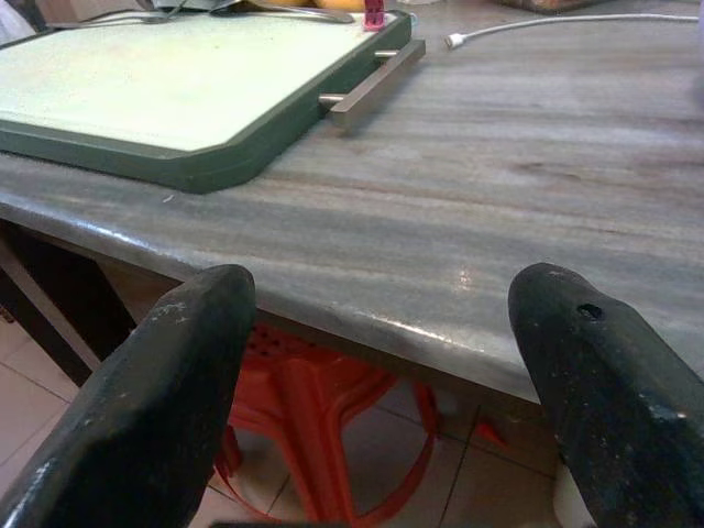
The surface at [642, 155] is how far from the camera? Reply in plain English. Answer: Somewhere near 215 millimetres.
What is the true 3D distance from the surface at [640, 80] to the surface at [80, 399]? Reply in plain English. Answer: It comes to 341 millimetres.
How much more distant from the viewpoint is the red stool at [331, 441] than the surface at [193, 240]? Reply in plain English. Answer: My estimate is 317 millimetres.
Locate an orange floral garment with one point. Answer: I don't see any orange floral garment in this image.
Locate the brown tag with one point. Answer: This image doesn't seem to have a brown tag in it.
